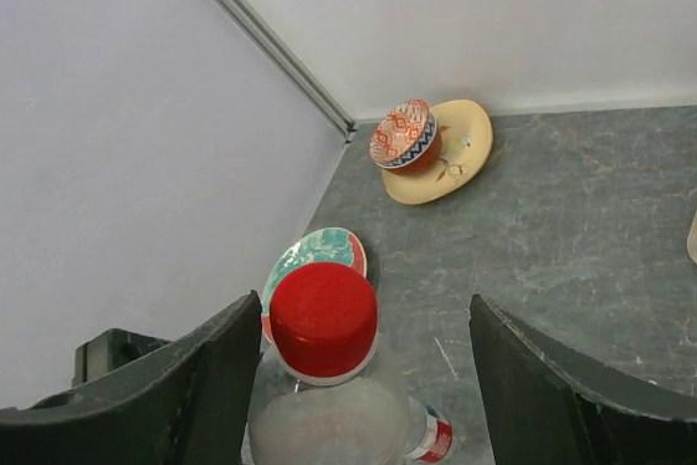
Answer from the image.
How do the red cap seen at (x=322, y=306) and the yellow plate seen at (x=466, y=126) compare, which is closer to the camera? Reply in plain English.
Of the red cap seen at (x=322, y=306) and the yellow plate seen at (x=466, y=126), nearest the camera position is the red cap.
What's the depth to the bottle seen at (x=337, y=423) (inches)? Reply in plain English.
The depth of the bottle seen at (x=337, y=423) is 6.5 inches.
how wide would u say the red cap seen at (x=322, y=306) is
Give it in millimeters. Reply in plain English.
To fit around the red cap seen at (x=322, y=306), the fingers should spread 31 millimeters.
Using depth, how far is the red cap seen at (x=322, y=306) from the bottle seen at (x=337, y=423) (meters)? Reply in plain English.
Between the red cap seen at (x=322, y=306) and the bottle seen at (x=337, y=423), the distance is 0.051 meters.
